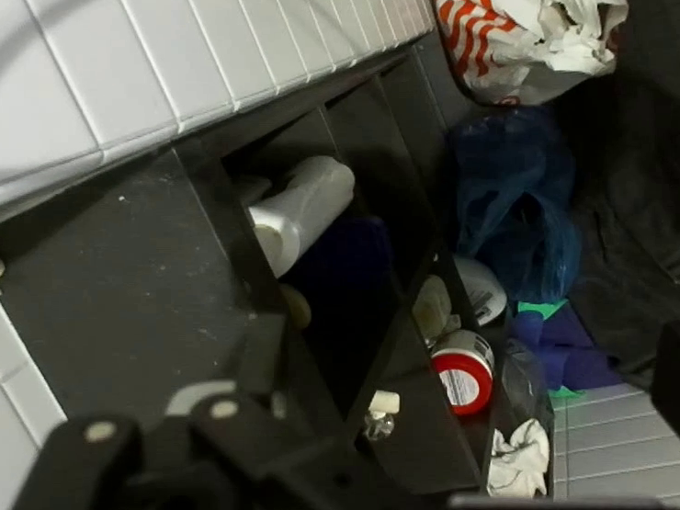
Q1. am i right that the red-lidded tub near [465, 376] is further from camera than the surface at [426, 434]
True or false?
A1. true

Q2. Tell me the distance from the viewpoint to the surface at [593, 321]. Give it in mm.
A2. 1339 mm

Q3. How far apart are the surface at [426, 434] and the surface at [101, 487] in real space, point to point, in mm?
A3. 772 mm

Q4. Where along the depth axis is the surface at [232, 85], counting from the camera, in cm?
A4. 48.2 cm

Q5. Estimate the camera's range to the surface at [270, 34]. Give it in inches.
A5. 22.5 in

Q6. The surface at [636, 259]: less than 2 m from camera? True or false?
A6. true

